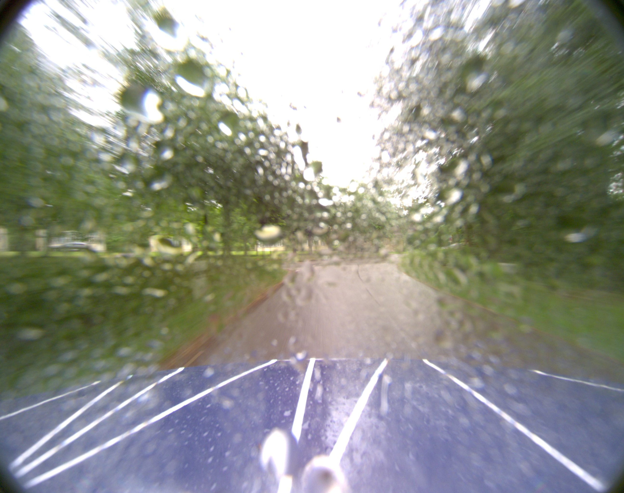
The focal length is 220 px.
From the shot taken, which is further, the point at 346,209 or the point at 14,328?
the point at 346,209

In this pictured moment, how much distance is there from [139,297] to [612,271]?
51.7 feet

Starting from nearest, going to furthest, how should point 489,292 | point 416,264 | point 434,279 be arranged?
1. point 489,292
2. point 434,279
3. point 416,264

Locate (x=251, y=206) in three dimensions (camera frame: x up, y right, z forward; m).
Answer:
(3.31, -4.80, 17.05)

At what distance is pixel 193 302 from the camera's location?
6.05 meters

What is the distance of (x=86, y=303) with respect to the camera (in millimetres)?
4534

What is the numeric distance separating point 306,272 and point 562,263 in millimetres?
11836

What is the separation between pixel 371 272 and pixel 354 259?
782 inches

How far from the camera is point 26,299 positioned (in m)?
4.05

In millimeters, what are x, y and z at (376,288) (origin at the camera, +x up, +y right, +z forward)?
(-1689, 2717, 9370)

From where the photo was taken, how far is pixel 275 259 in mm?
29053

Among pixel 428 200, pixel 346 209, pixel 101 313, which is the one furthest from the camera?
pixel 346 209

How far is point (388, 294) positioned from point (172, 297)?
7126 millimetres

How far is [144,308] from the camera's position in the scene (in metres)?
5.35

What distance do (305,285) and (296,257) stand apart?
2178 centimetres

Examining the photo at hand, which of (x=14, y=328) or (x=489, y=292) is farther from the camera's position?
(x=489, y=292)

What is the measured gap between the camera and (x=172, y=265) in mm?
8686

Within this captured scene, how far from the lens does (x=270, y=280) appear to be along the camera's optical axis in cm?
1011

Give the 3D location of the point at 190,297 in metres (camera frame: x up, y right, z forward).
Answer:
(-1.41, -3.60, 6.42)

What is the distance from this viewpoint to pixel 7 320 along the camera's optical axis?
353 centimetres

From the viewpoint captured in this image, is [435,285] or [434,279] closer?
[435,285]

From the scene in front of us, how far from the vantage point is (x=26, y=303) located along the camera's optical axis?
4.05 meters

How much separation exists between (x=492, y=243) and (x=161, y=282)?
512 inches
